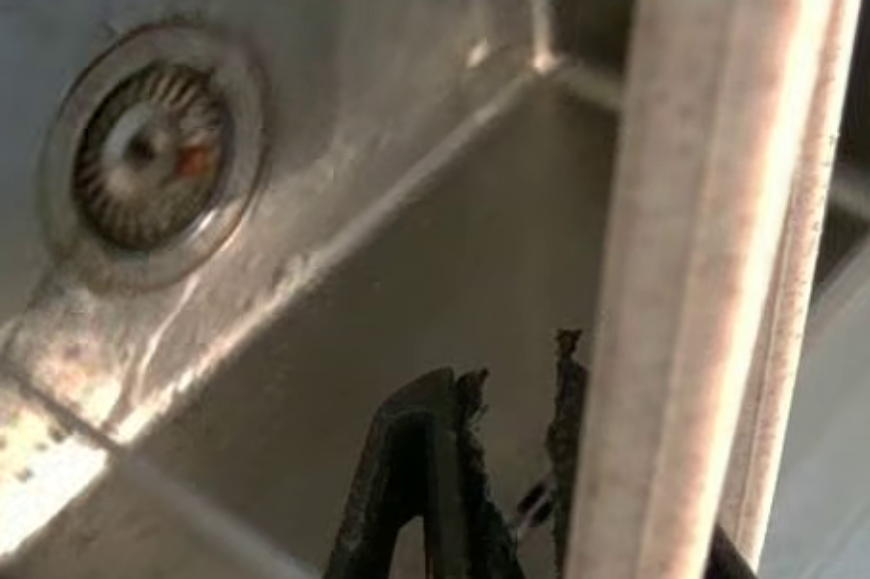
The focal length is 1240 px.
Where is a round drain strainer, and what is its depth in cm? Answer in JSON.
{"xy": [152, 146], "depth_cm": 49.7}
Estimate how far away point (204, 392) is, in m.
0.58
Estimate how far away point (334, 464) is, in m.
0.55
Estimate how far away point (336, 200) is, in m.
0.59
